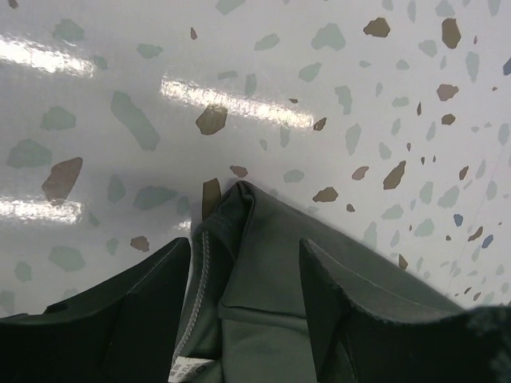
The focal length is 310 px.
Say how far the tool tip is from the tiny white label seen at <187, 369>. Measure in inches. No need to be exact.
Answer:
4 inches.
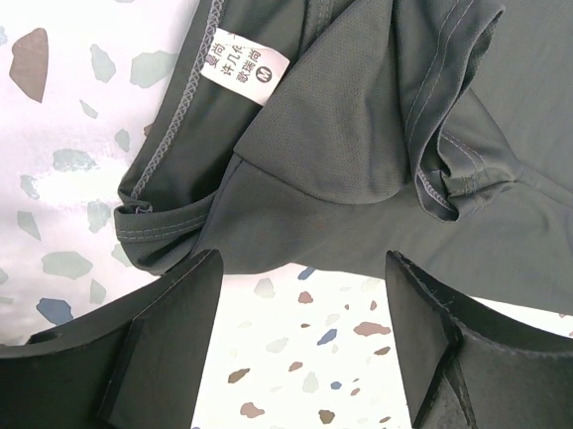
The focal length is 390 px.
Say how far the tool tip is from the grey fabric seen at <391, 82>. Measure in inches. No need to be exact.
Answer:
4 inches.
